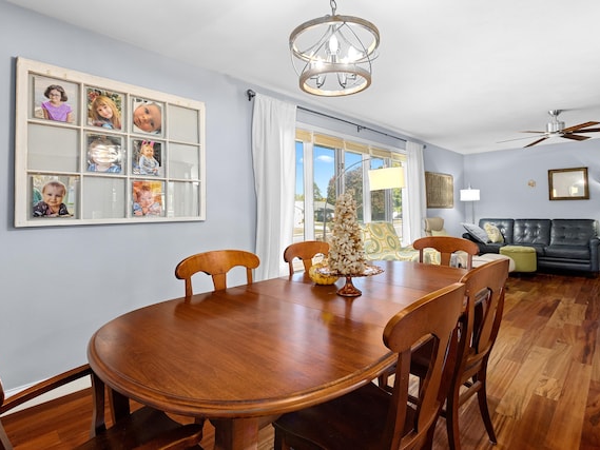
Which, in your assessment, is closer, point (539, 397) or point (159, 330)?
point (159, 330)

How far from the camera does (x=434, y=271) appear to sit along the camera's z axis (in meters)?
2.08

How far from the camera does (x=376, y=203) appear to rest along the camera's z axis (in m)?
5.02

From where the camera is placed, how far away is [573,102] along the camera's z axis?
3.88m

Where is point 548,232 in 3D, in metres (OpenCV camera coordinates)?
(4.63, 0.14, 6.08)

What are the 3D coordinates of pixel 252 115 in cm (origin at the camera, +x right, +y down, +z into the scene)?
(-45, -105, 322)

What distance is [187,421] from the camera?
1.90 m

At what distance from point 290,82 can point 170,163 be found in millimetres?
1420

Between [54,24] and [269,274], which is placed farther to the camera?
[269,274]

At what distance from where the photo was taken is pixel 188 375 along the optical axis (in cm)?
83

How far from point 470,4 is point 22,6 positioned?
2.73m

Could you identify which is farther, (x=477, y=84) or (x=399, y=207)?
(x=399, y=207)

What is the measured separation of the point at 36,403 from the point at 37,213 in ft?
3.78

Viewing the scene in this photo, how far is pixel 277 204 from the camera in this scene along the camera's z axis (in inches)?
131

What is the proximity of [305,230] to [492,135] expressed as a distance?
394cm

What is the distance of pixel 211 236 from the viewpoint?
2.97 metres

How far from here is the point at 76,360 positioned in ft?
7.53

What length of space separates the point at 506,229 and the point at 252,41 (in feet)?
20.3

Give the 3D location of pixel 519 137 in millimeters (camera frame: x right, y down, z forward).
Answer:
(3837, -1530, 5737)

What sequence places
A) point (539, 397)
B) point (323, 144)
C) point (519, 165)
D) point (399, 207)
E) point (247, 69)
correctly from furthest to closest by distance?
point (519, 165)
point (399, 207)
point (323, 144)
point (247, 69)
point (539, 397)

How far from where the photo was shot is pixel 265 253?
3.22 meters

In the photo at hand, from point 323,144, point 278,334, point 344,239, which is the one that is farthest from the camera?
point 323,144

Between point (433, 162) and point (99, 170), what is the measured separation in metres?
5.59
